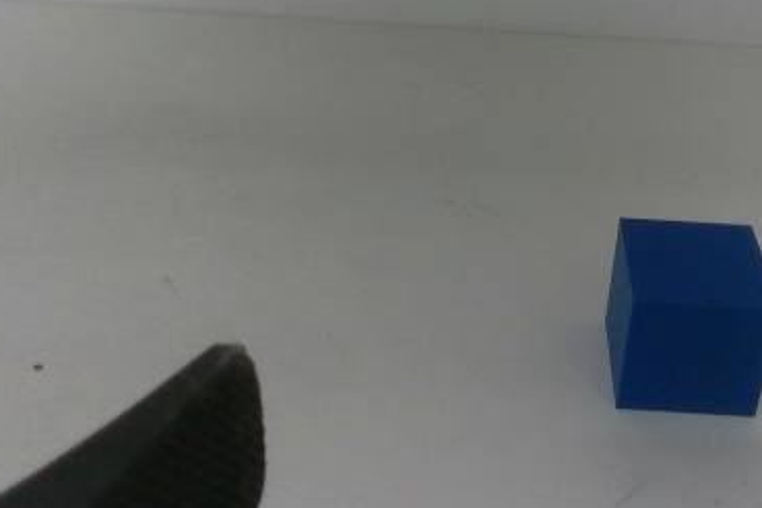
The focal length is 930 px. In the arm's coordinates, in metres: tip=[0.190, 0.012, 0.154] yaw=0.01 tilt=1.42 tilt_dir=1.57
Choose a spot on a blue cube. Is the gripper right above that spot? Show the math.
Blue cube: pixel (686, 312)
Going straight down, the gripper lands: below the image
Error right in the image ≈ 0.065 m
Error up in the image ≈ 0.163 m
Image right, in the arm's axes = (cos(yaw), sin(yaw)) = (cos(0.01), sin(0.01)) = (1.000, 0.010)
Image up, in the arm's axes = (-sin(yaw), cos(yaw)) = (-0.010, 1.000)
Move = error right × image right + error up × image up = 0.065 × (1.000, 0.010) + 0.163 × (-0.010, 1.000) = (0.063, 0.164) m
Goal = tip + move = (0.190, 0.012) + (0.063, 0.164) = (0.253, 0.176) m
Length of the move = √(0.063² + 0.164²) = 0.176 m
Lined up (within 0.02 m)? 0.176 ≥ 0.02, so no
